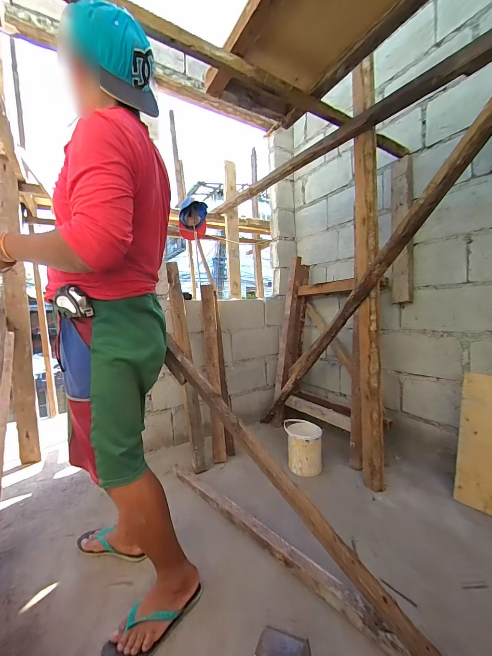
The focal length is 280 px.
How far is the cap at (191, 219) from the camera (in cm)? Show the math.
Edge pixels: (191, 197), (188, 240)
Actual size ~ 28.4 cm
Size in the image = sqrt((191 - 188)**2 + (240 - 197)**2) = 43 px
Depth = focal length * actual size / size in the image = 280 * 28.4 / 43 = 184.9 cm
